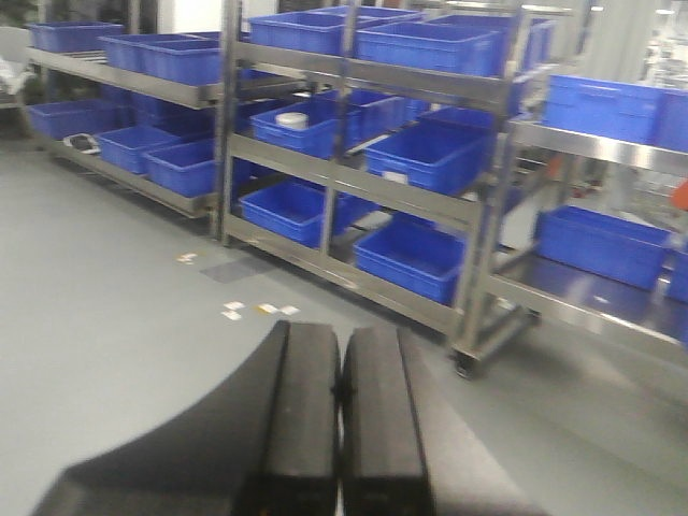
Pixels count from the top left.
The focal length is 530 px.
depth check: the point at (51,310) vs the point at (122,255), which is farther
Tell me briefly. the point at (122,255)
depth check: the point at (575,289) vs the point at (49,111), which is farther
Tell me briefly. the point at (49,111)
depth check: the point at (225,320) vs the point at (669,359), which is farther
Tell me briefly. the point at (225,320)
